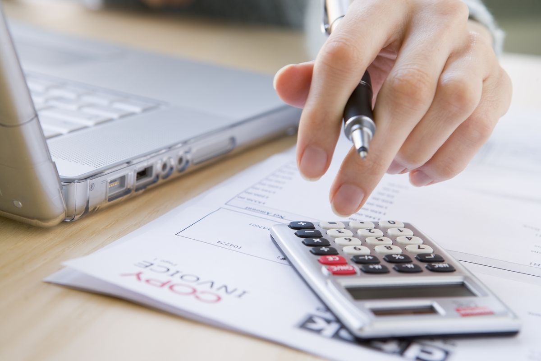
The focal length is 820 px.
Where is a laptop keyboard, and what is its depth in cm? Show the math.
Pixel: (79, 105)
Edge pixels: (33, 102), (157, 106)
Size in the image = sqrt((157 - 33)^2 + (106 - 102)^2) = 124 px
Actual size ≈ 7.9 cm
Depth = focal length * actual size / size in the image = 820 * 7.9 / 124 = 52.2 cm
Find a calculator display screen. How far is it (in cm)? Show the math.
Pixel: (410, 292)
Edge pixels: (350, 293), (474, 293)
Size in the image = 474 - 350 = 124 px
Actual size ≈ 5.5 cm
Depth = focal length * actual size / size in the image = 820 * 5.5 / 124 = 36.4 cm
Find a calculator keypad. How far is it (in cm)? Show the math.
Pixel: (368, 248)
Edge pixels: (289, 225), (454, 268)
Size in the image = sqrt((454 - 289)^2 + (268 - 225)^2) = 171 px
Actual size ≈ 8.2 cm
Depth = focal length * actual size / size in the image = 820 * 8.2 / 171 = 39.3 cm
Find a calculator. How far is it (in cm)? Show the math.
Pixel: (391, 281)
Edge pixels: (270, 235), (519, 328)
Size in the image = sqrt((519 - 270)^2 + (328 - 235)^2) = 266 px
Actual size ≈ 11.9 cm
Depth = focal length * actual size / size in the image = 820 * 11.9 / 266 = 36.7 cm
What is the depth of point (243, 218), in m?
0.443
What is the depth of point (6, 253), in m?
0.393
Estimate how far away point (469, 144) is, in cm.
44.1
